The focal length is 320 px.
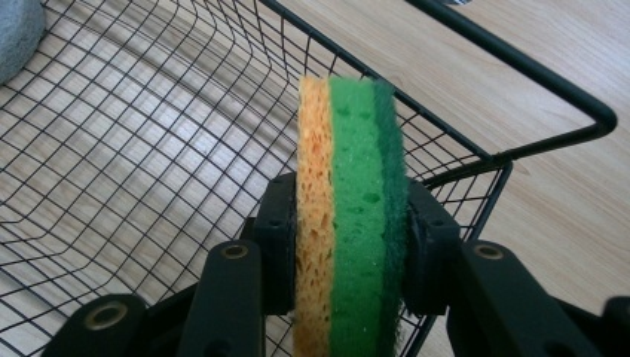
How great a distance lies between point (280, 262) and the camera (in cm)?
7.5

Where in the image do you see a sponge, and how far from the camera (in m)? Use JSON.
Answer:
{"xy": [354, 223], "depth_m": 0.075}

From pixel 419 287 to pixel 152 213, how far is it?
146mm

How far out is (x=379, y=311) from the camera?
7.4 cm

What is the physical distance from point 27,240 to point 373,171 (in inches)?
7.17

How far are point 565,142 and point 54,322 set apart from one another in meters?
0.222

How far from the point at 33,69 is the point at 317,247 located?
0.667 ft

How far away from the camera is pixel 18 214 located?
0.163 metres

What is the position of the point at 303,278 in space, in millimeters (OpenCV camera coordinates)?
(-2, 24, 76)

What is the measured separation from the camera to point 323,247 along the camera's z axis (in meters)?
0.075

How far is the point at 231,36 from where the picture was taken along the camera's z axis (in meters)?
0.196

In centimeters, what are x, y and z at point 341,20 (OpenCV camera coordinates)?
(1.7, -10.3, 20.9)

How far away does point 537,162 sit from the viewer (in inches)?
8.09

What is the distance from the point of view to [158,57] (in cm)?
18.9

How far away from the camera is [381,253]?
74 millimetres

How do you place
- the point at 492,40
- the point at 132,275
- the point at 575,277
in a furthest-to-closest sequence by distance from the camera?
the point at 575,277, the point at 132,275, the point at 492,40

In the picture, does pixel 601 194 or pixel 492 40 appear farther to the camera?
pixel 601 194

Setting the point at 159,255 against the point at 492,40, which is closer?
the point at 492,40
